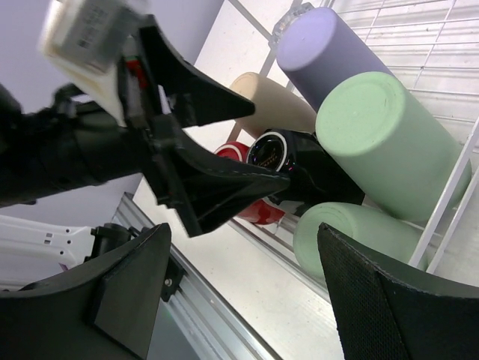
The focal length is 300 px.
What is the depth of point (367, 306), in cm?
8.5
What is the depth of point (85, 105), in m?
0.186
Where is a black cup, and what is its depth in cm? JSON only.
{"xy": [295, 154], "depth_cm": 23.3}
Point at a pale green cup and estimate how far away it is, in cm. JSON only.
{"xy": [397, 151], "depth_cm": 17.5}
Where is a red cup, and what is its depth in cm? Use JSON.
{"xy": [260, 213], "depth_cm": 35.2}
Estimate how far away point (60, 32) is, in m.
0.120
